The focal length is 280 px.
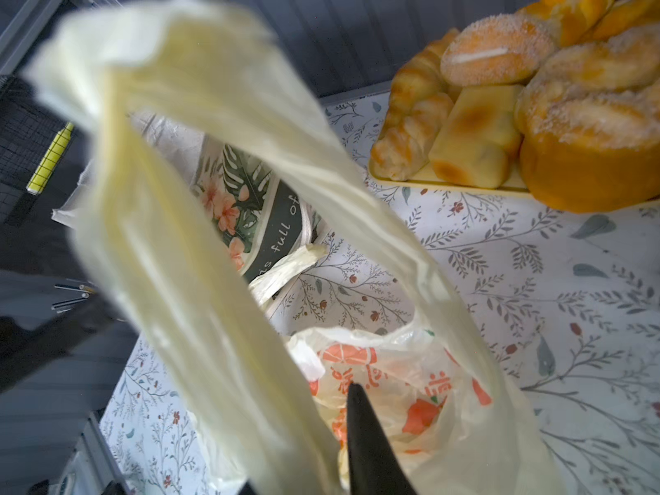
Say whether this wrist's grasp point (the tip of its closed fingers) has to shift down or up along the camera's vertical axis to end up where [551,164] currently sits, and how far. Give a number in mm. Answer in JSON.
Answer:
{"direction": "up", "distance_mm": 112}

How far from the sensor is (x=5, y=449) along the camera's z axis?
526 millimetres

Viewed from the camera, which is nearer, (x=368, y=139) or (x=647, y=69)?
(x=647, y=69)

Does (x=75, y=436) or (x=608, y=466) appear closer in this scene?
(x=608, y=466)

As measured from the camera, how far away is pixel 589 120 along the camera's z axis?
0.192 m

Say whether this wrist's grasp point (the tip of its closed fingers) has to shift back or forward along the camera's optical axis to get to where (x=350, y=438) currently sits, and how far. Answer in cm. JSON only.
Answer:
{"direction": "back", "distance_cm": 2.0}

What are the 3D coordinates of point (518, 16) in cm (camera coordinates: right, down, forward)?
(18.4, -21.2, 26.8)

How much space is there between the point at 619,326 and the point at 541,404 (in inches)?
3.25

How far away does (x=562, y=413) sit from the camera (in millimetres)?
221

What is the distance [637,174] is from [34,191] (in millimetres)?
692

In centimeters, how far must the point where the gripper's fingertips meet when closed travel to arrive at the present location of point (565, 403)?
23.5

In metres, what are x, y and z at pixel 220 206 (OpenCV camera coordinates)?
(-0.099, -0.035, 0.248)

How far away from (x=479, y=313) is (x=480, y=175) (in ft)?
0.428

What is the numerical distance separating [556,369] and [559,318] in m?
0.039

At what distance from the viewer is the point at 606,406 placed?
0.688 feet

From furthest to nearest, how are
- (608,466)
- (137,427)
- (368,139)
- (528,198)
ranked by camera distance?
(137,427) → (368,139) → (528,198) → (608,466)

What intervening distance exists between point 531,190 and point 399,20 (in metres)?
0.301

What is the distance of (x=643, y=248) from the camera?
0.227 m

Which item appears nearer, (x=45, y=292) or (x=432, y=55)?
(x=432, y=55)

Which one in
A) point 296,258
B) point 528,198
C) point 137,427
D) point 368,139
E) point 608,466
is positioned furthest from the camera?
point 137,427

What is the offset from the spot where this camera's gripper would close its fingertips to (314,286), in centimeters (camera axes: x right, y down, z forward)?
(-2.1, 0.4, 30.3)

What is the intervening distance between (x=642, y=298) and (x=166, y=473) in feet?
2.011

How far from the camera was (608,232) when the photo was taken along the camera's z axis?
0.795 ft

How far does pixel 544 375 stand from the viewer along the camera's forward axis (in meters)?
0.234

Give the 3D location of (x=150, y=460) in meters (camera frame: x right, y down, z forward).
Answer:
(-0.296, 0.329, 0.461)

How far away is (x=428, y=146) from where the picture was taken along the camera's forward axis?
0.337 m

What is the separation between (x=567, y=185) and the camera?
228 millimetres
